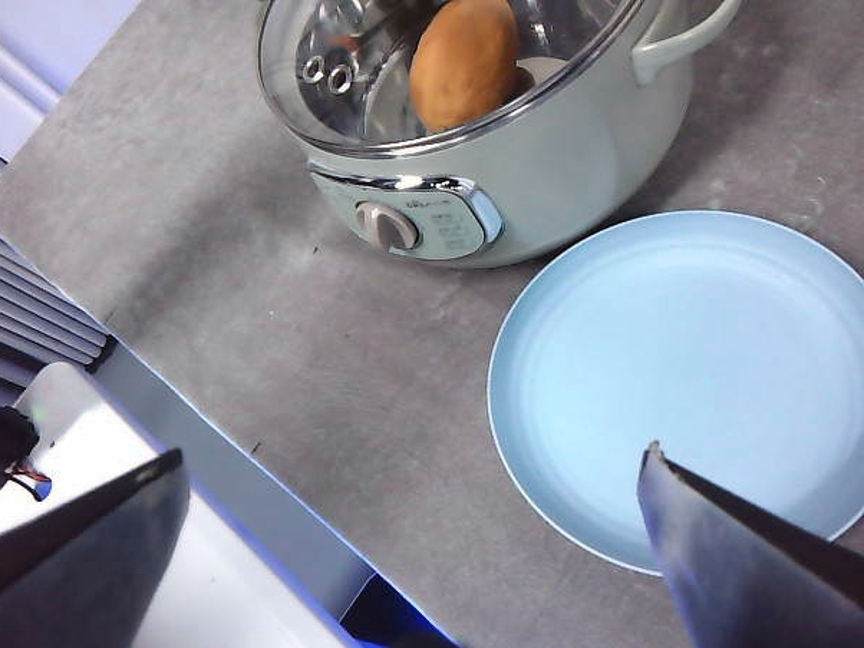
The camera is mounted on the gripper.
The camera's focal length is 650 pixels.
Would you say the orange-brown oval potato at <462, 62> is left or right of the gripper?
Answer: Right
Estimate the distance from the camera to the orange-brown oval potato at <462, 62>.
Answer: 38.4 cm
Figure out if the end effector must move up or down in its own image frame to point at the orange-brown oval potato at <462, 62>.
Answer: Up
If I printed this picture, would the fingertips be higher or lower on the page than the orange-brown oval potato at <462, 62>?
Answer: Lower
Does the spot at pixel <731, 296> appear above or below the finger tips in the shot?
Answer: Above
